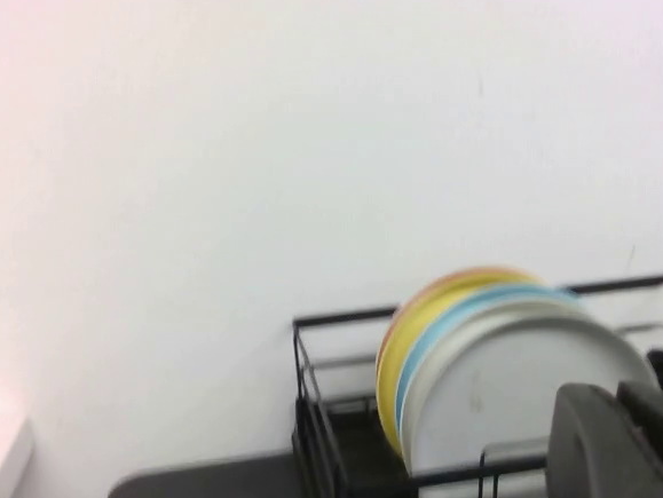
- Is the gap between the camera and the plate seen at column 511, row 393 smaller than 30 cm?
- No
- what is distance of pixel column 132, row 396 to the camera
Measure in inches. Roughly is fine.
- About 29 in
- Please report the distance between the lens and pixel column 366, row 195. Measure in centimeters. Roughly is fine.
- About 70 cm
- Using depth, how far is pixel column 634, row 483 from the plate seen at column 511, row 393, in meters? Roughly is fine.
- About 0.47 m
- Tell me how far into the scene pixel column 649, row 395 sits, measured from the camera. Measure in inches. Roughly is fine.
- About 4 in
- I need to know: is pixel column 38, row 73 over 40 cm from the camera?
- Yes
